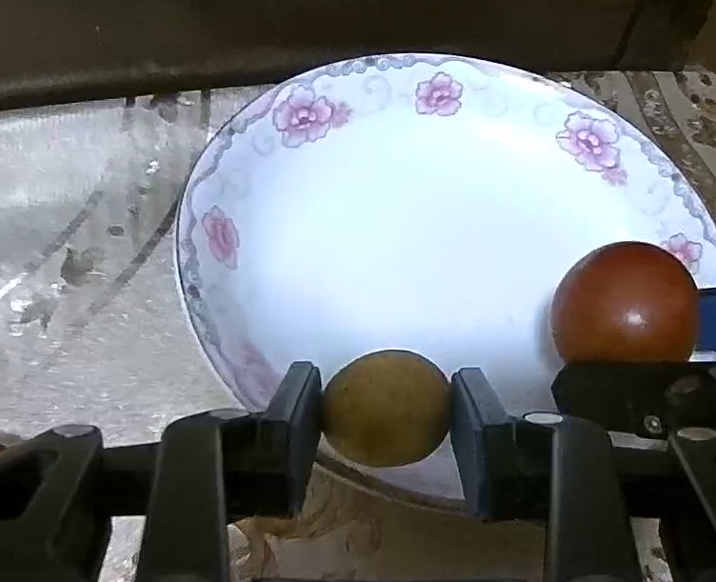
Camera distance of the dark red fruit at [625, 302]? Use inches. Answer: ~6.6 in
How much further from the lens than pixel [672, 464] is the white flowered plate at [344, 119]? Use inches. Answer: ~6.5 in
Looking at this photo, what's the depth of pixel [350, 16]? Use inches. Answer: ~10.6 in
Between the dark red fruit at [625, 302] and pixel [672, 464], how far is it? Use inches. Answer: ~3.1 in
Depth of the small tan-brown fruit at [387, 407] from the viewer? Use inches. Answer: ~5.6 in
Determine whether pixel [686, 495] or pixel [346, 396] is closer to the camera. Answer: Pixel [686, 495]
What distance is pixel [289, 49] from the camera at? Use inches. Answer: ~10.8 in
depth from camera for pixel [105, 404]
Use inches. Answer: ~7.9 in
